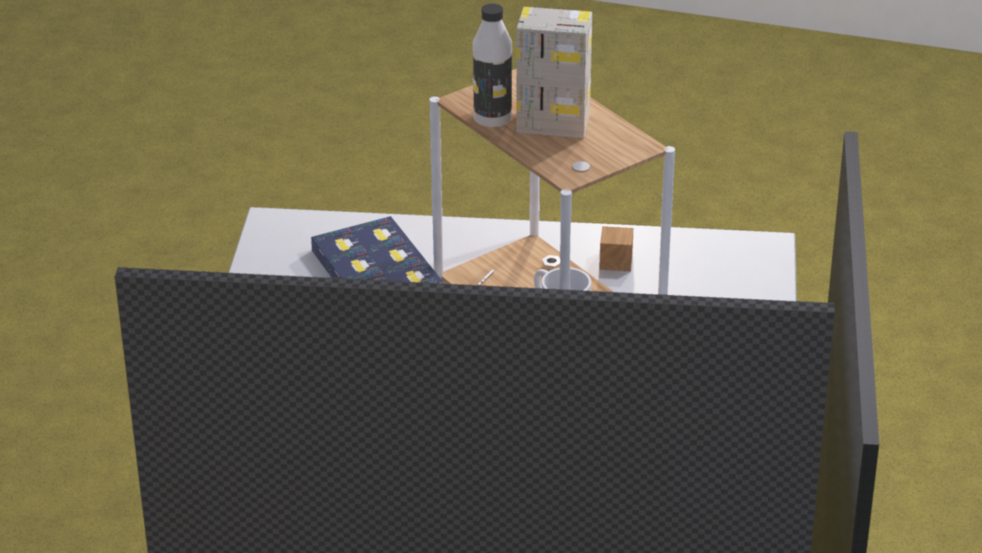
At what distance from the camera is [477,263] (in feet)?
11.547

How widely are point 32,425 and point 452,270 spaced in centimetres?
136.6

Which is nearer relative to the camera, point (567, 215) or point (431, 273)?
point (567, 215)

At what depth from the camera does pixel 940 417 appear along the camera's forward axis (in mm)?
4544

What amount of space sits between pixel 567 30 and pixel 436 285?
50.1cm

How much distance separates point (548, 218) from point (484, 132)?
1.888 meters

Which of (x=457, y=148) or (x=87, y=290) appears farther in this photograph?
(x=457, y=148)

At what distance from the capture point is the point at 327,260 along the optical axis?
3.499m

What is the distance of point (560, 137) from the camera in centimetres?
323.6

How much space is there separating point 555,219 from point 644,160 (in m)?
1.941

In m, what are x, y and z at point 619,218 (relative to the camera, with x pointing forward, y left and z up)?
(5.128, -0.285, 0.129)

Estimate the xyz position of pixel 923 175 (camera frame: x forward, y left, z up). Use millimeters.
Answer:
(5266, -987, 230)

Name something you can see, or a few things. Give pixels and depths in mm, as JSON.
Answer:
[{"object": "coin", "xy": [581, 166], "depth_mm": 3169}, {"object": "book", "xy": [372, 253], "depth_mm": 3508}]

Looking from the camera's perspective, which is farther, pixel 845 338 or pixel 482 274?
pixel 482 274

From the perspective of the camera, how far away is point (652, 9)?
19.425 feet

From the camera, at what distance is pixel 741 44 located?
5769 millimetres

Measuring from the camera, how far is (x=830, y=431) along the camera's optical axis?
136.35 inches

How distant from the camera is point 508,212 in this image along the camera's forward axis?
5.149 m
